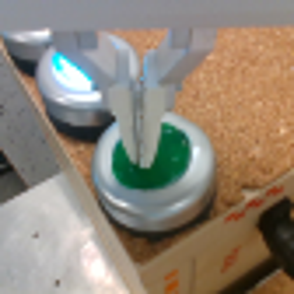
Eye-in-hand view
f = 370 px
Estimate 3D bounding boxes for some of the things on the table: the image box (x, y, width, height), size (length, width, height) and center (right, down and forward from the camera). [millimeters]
1. silver round push light: [91, 112, 126, 122], [64, 58, 38], [5, 18, 205] mm

